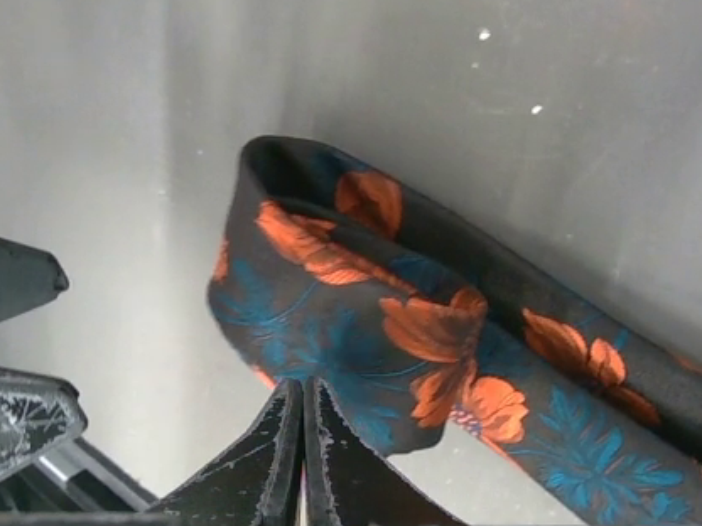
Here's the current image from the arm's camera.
point <507, 198> z distance from camera (cm) ... 16.4
farther object (point <530, 508> | point <275, 338>) ... point <530, 508>
camera proximity point <581, 51> vs point <174, 437> ... point <581, 51>
line length point <507, 198> to point <48, 434> (cm) ... 11.8
point <442, 461> camera depth (cm) ... 19.6
camera range to point <48, 434> (cm) ... 13.4
Euclidean point <530, 508>–point <442, 461> (cm) ... 2.8
